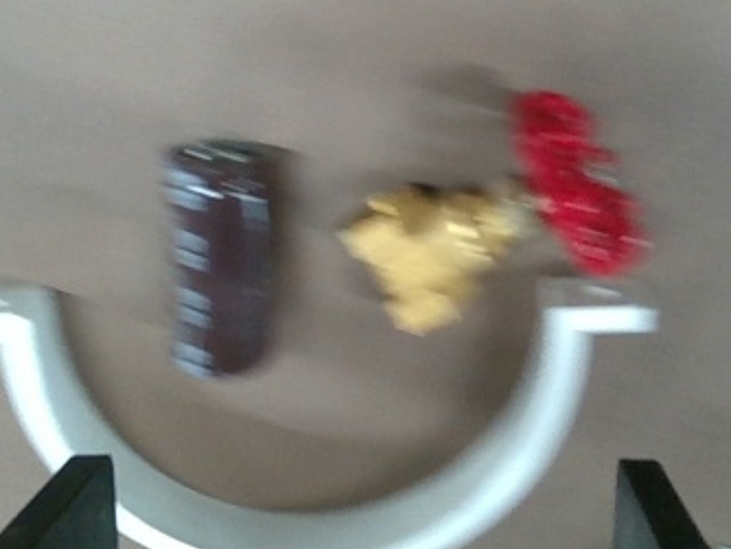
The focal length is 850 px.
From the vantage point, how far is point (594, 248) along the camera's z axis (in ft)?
0.664

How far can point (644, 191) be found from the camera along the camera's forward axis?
242 millimetres

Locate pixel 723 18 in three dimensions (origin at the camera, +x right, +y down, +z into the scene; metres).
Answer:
(0.099, -0.071, 0.223)

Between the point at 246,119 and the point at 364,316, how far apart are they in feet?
0.227

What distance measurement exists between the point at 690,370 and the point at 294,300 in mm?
125

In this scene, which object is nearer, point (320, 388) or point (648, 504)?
point (648, 504)

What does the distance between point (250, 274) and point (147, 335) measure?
0.047 m

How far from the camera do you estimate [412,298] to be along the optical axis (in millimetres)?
234

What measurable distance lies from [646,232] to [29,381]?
0.183 metres

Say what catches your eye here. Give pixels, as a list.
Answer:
- white half-ring clamp [305, 534]

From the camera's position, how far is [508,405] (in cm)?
27.0

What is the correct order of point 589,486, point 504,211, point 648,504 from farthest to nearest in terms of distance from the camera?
point 589,486 > point 504,211 > point 648,504

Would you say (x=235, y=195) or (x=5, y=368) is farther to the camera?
(x=5, y=368)

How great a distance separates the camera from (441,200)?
0.760 feet

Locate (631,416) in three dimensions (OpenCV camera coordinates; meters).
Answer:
(0.084, 0.045, 0.270)

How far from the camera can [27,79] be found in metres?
0.240

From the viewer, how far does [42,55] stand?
0.779 ft

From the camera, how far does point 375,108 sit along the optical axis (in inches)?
9.36
